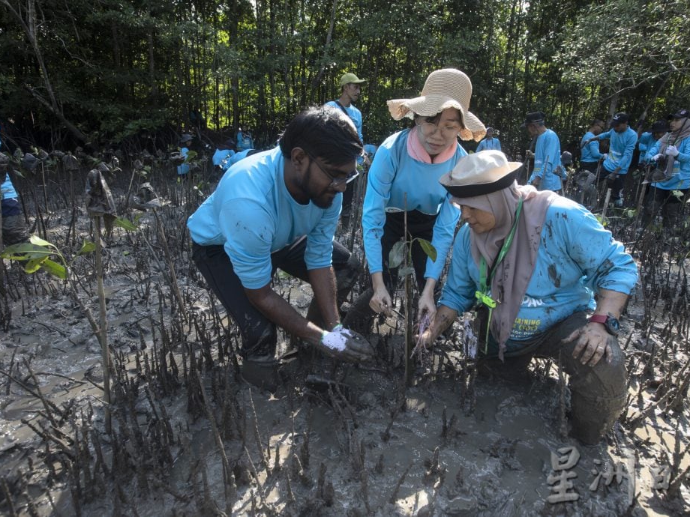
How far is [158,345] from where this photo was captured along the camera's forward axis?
3050 mm

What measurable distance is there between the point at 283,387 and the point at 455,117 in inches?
65.5

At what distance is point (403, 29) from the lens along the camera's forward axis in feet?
39.3

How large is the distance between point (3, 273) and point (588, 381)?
408 cm

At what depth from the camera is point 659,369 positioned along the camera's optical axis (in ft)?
8.84

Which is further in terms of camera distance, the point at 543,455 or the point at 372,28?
the point at 372,28

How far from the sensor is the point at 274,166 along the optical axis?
86.7 inches

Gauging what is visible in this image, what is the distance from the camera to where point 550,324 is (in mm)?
2179

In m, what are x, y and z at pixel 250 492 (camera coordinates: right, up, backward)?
(-0.36, -0.89, -1.81)

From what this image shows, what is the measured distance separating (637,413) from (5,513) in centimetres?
273

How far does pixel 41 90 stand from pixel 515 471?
1141 cm

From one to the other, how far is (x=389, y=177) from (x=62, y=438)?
1.98m

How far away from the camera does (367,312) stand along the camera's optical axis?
298 centimetres

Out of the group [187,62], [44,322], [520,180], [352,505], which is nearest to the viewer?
[352,505]

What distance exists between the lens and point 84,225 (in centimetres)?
564

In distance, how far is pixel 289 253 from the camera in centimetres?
271

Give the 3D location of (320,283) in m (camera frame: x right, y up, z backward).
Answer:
(-0.13, -0.13, -2.55)

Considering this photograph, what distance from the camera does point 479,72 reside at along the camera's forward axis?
44.6ft

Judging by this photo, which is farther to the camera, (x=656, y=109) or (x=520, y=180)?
(x=656, y=109)

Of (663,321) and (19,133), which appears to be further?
(19,133)

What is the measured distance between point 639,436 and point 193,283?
329 cm

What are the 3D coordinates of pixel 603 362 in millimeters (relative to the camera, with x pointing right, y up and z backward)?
(1049, -421, -1888)

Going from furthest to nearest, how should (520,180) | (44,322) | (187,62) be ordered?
1. (187,62)
2. (520,180)
3. (44,322)
